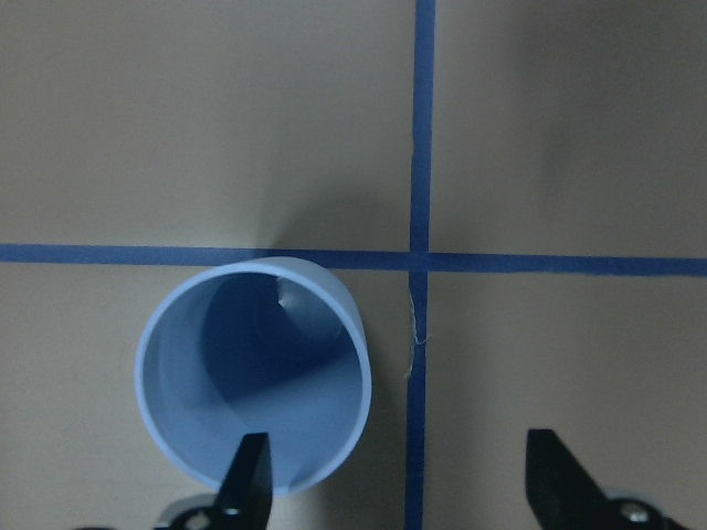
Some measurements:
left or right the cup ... Left
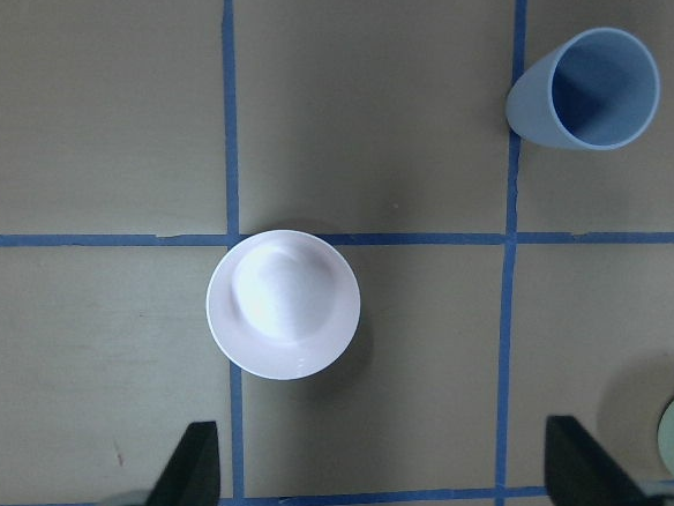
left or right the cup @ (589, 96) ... Right
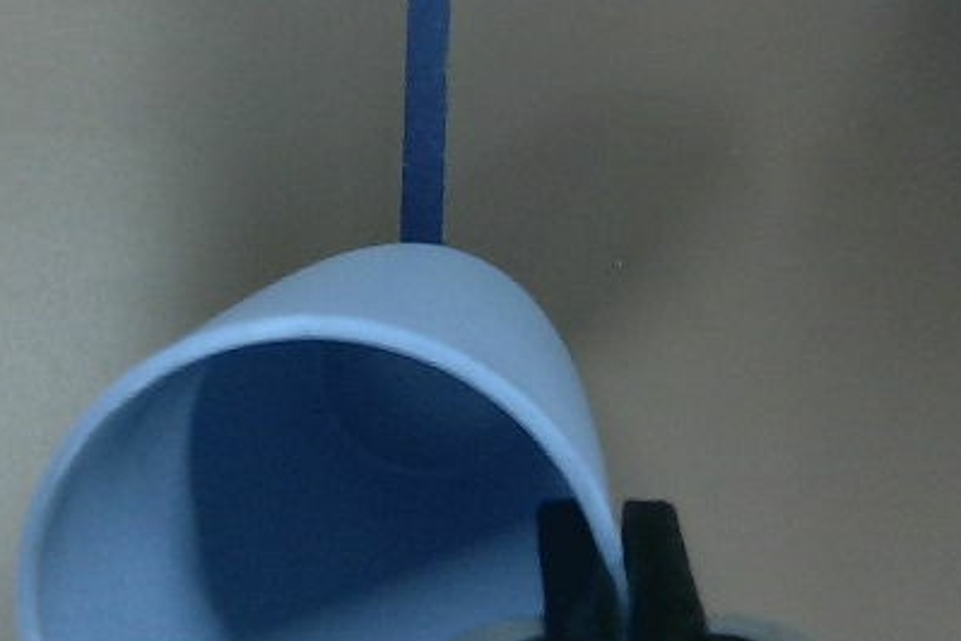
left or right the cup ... Left
